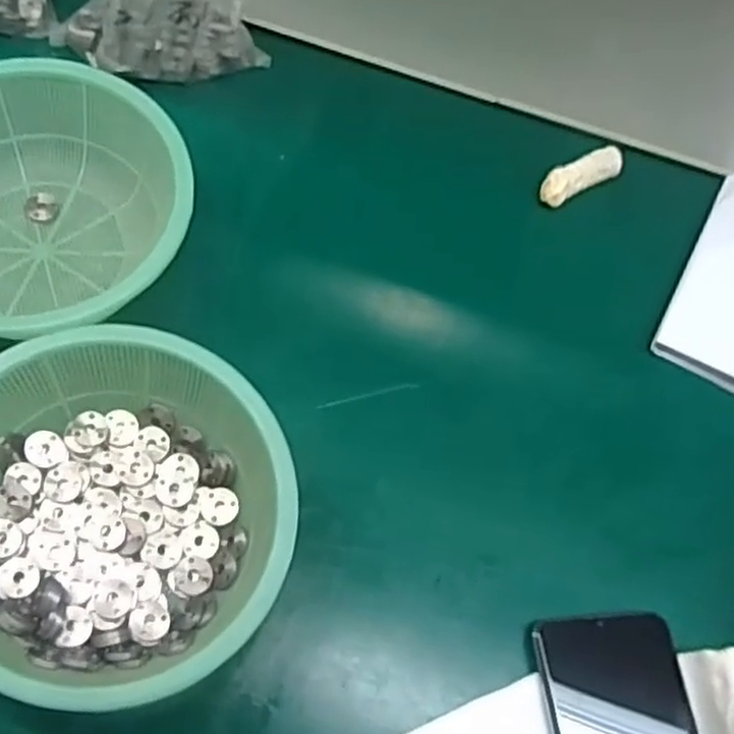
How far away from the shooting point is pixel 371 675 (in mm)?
386

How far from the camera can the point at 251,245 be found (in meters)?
0.506

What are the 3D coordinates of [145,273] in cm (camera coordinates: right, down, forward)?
(-12.1, -5.0, 39.6)

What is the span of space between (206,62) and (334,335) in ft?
0.733

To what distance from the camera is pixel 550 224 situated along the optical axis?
55.6 cm

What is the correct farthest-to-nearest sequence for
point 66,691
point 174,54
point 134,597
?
1. point 174,54
2. point 134,597
3. point 66,691

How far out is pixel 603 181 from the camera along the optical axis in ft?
1.842

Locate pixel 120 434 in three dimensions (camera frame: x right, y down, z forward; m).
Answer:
(-0.141, 0.038, 0.407)

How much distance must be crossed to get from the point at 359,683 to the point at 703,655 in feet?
0.573

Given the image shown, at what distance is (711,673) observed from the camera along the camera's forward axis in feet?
1.321

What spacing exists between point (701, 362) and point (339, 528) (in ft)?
0.817

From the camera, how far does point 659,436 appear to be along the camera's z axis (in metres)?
0.513

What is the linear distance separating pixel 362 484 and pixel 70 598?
0.178 meters

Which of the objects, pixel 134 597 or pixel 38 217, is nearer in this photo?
pixel 134 597

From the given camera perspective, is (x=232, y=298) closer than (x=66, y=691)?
No

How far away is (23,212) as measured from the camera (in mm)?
475

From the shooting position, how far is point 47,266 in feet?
1.499

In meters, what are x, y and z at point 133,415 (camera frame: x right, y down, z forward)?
(-0.135, 0.028, 0.411)

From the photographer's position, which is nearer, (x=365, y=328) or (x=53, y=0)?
(x=365, y=328)

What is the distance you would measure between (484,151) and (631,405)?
199 mm

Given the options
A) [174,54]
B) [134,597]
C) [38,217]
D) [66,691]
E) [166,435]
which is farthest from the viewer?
[174,54]

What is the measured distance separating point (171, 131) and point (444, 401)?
9.14 inches

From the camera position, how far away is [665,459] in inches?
19.62
